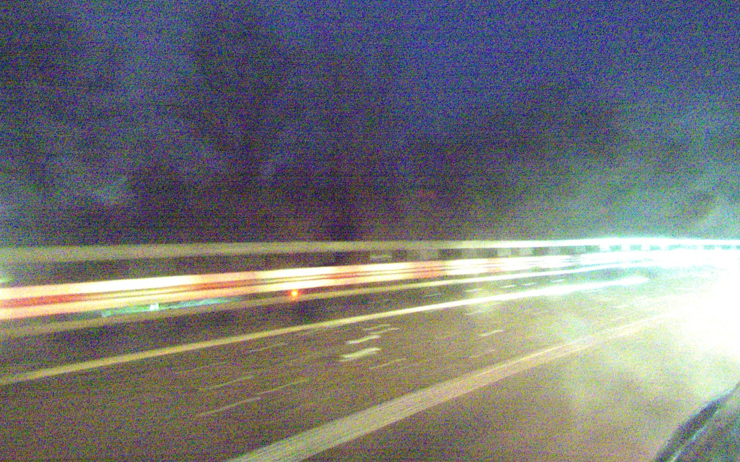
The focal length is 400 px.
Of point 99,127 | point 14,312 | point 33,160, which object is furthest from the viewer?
point 99,127

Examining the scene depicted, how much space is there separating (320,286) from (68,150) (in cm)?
2007

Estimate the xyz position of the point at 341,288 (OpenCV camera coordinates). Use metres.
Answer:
(-0.48, 0.95, 6.84)

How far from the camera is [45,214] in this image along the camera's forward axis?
61.6 ft

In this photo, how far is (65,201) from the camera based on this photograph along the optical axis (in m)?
17.2

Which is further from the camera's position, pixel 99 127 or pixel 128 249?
pixel 99 127

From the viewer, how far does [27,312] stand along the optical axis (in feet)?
13.9

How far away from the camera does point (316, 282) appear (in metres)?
6.48

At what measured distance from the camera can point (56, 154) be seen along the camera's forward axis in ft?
58.3

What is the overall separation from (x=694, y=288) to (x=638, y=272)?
6.03 ft

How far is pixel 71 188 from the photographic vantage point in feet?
60.2

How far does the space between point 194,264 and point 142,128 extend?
17019mm

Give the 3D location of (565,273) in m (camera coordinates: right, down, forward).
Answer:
(6.28, 1.32, 12.93)

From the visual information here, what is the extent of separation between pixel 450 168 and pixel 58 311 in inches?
1103

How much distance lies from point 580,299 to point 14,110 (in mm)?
22046

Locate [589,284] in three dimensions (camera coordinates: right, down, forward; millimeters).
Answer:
(5864, 1384, 10741)

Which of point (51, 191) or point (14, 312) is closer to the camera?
point (14, 312)

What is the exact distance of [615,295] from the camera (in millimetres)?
9116

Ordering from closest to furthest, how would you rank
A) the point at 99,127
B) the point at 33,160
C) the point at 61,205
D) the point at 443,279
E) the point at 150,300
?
1. the point at 150,300
2. the point at 443,279
3. the point at 61,205
4. the point at 33,160
5. the point at 99,127

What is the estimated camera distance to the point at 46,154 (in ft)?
59.9

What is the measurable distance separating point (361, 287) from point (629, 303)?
5585mm

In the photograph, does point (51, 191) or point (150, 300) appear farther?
point (51, 191)

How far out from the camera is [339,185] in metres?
31.3
